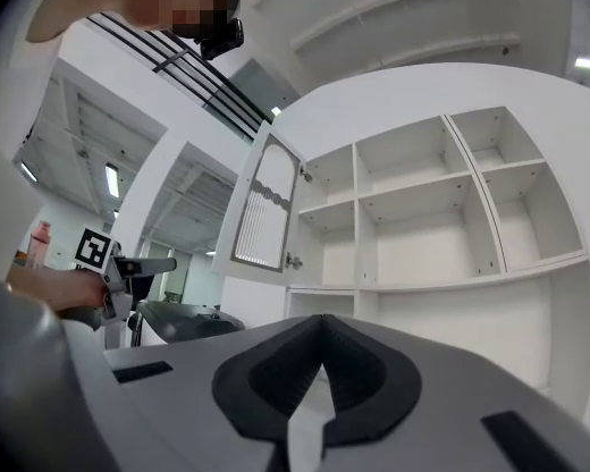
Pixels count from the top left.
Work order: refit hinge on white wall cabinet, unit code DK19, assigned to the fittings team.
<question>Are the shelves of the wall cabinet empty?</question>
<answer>Yes, they are empty.</answer>
<question>From the camera, how far is the spot at [269, 106]?</question>
<answer>Approximately 445.8 centimeters.</answer>
<question>I'm checking: the spot at [422, 109] further than 39 centimeters from the camera? (yes/no)</question>
<answer>Yes.</answer>
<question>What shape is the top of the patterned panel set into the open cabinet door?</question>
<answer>The top of the panel is a rounded arch.</answer>
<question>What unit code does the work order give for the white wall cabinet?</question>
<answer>DK19</answer>
<question>Estimate how far from the lens the spot at [235, 250] is.</question>
<answer>Approximately 51.2 centimeters.</answer>
<question>Is it more than 100 centimeters from the camera to the spot @ [261, 217]? (yes/no)</question>
<answer>No.</answer>
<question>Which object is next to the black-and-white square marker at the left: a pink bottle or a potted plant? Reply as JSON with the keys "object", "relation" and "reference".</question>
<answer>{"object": "pink bottle", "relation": "next to", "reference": "black-and-white square marker"}</answer>
